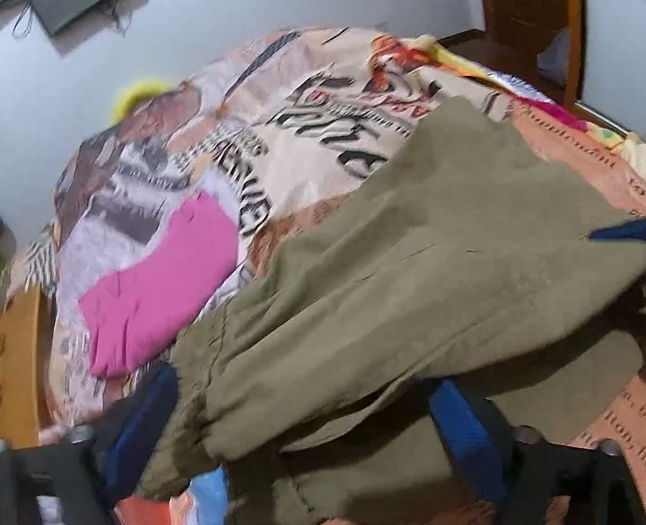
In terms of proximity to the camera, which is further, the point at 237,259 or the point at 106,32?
the point at 106,32

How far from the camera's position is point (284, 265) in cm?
22.9

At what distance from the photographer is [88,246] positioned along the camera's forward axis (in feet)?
1.512

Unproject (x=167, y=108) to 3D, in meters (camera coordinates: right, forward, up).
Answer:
(-0.319, 0.598, 0.326)

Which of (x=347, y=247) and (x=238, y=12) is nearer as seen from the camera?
(x=347, y=247)

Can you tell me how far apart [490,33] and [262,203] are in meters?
2.340

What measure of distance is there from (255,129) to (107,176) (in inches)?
12.92

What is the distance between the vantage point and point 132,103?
1140 millimetres

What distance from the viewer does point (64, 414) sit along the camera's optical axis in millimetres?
278

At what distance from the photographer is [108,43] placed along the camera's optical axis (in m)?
0.920

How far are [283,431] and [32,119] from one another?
5.092 feet

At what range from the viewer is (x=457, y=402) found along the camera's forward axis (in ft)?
0.289

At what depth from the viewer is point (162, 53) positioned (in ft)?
3.543

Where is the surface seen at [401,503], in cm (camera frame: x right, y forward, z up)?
(3.4, 11.0, -9.9)

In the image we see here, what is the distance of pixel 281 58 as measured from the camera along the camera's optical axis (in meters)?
0.550

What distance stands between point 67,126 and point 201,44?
669 millimetres

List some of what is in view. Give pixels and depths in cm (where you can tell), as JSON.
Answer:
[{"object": "printed bedspread", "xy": [312, 128], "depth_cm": 37.8}, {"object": "wooden headboard", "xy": [5, 375]}, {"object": "olive green pants", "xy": [410, 271]}, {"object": "folded pink garment", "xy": [158, 281], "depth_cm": 38.0}]

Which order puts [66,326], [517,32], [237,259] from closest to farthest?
1. [237,259]
2. [66,326]
3. [517,32]
